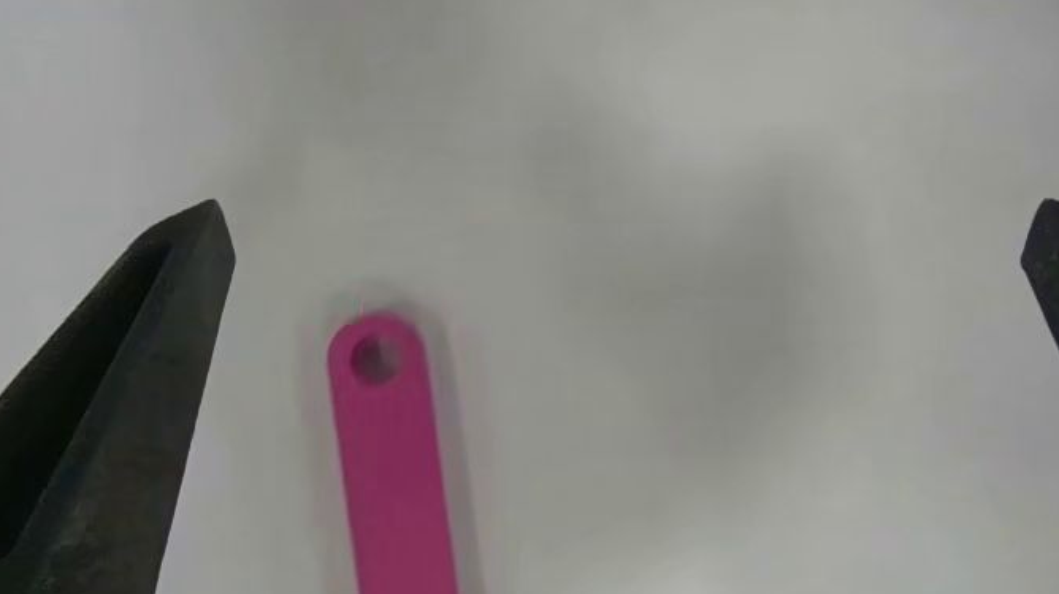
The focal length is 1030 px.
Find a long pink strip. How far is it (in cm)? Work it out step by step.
Location: (408, 572)
Edges: (358, 578), (455, 565)
Span in the image = √((455 - 358)² + (578 - 565)²) = 98 px
Actual span ≈ 1.8 cm
Distance from the camera = focal length · actual span / span in the image = 1030 · 1.8 / 98 = 18.9 cm
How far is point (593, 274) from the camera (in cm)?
20.3
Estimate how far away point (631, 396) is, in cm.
20.1
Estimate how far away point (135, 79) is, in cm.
19.9
